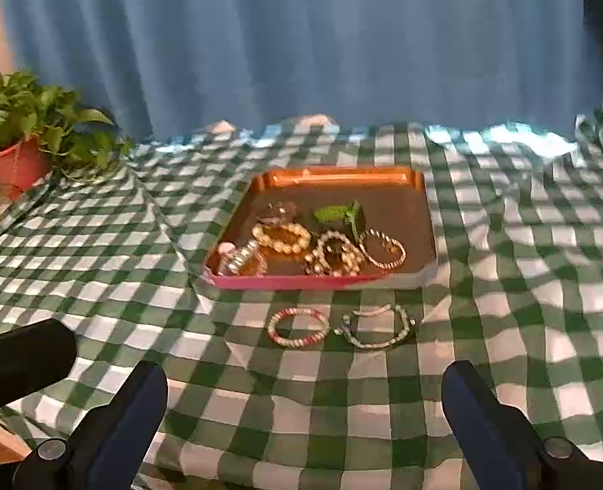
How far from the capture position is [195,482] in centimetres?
25.7

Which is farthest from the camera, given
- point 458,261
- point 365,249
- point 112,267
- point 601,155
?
point 601,155

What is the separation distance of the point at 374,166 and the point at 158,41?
0.49 metres

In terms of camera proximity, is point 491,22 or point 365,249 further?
point 491,22

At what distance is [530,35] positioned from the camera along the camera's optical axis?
0.52m

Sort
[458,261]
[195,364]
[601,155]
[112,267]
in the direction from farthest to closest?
1. [601,155]
2. [112,267]
3. [458,261]
4. [195,364]

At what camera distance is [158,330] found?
378mm

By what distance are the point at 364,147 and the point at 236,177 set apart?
0.22 metres

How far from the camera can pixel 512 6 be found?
0.50 metres

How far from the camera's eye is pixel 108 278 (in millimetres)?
464

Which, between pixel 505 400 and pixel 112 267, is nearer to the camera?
pixel 505 400

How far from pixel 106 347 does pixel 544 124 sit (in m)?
0.73

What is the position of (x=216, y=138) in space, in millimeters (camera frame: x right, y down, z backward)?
(-182, -228, -834)

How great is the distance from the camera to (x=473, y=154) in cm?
61.1

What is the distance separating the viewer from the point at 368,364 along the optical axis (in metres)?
0.31

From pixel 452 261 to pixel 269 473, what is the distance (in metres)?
0.27

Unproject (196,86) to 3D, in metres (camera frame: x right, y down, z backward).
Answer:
(-0.219, -0.333, -0.783)

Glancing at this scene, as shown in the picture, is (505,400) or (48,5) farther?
(48,5)

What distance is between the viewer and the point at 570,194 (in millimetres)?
475

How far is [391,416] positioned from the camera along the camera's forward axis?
0.887ft

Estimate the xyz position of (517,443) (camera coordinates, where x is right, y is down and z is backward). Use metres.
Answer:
(0.048, 0.044, -0.072)

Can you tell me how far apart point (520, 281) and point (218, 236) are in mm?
354

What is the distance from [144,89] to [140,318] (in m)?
0.55
